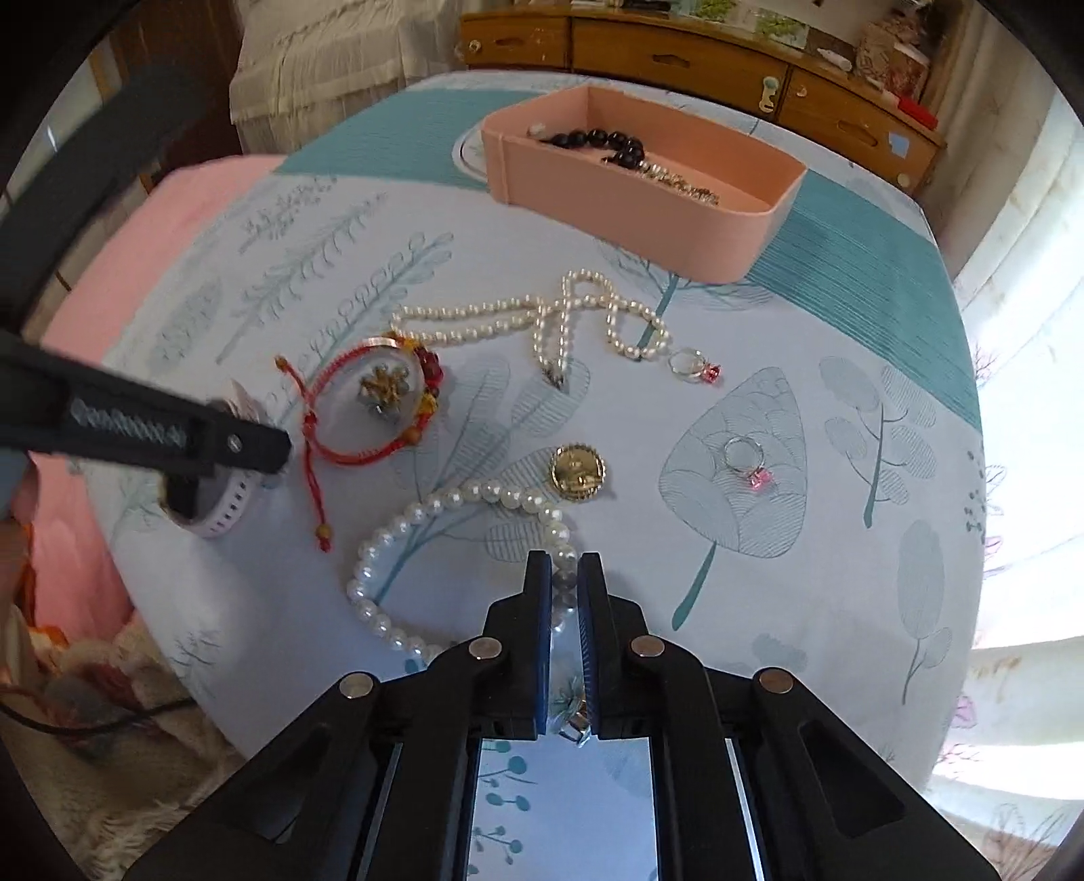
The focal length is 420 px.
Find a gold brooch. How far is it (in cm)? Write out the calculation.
Position in the image: (577, 469)
Edges: (577, 444), (577, 501)
Apparent span = 501 - 444 = 57 px
Physical span ≈ 2.5 cm
Distance = focal length × physical span / apparent span = 420 × 2.5 / 57 = 18.4 cm
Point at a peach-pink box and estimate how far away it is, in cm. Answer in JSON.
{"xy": [698, 240], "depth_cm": 19.8}
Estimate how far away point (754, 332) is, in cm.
20.5
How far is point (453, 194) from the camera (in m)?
0.257
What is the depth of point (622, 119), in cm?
28.6
